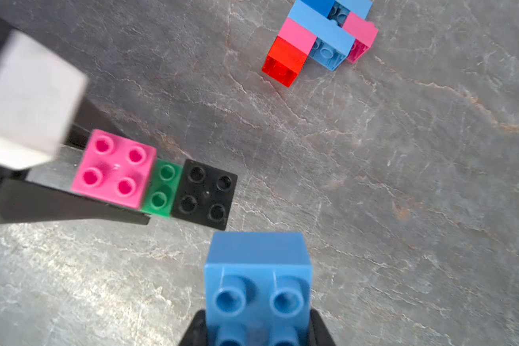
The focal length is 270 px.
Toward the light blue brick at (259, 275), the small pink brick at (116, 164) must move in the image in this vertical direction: down.
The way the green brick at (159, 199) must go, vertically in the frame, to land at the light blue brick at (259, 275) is down.
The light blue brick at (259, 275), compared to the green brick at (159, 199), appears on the right side in the image.
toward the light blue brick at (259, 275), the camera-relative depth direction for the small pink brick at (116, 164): closer
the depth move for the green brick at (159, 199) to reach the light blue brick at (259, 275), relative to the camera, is closer
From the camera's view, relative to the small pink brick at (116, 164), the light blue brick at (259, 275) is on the right.
